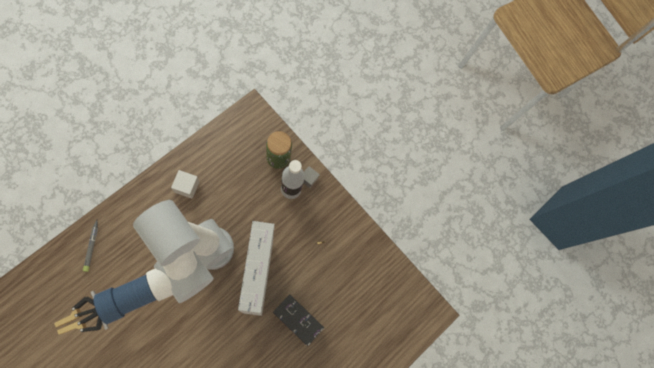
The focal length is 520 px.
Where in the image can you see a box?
(256, 269)

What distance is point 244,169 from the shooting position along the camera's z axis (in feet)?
5.069

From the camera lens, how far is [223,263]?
4.705ft

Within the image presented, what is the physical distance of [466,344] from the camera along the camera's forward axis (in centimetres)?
230.5

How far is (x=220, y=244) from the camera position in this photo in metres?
1.343

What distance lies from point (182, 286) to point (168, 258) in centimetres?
13.0

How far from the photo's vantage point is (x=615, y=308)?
242.4cm

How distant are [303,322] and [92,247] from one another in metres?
0.608

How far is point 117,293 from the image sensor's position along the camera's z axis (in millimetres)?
1101

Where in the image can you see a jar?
(279, 150)

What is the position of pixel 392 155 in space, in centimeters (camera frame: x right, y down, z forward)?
(31.1, -13.4, 249.8)

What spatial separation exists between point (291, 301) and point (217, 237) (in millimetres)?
260

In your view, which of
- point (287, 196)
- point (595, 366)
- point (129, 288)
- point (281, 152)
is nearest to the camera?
point (129, 288)

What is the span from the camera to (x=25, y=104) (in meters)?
2.365

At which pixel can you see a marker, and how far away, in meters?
(90, 247), 1.425 meters

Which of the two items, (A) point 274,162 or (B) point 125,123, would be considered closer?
(A) point 274,162

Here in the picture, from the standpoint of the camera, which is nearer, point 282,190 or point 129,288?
point 129,288

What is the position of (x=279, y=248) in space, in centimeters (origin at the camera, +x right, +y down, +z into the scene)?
(-13.4, 18.4, 149.6)

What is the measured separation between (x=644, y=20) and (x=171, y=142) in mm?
2045

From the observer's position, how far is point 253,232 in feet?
3.993
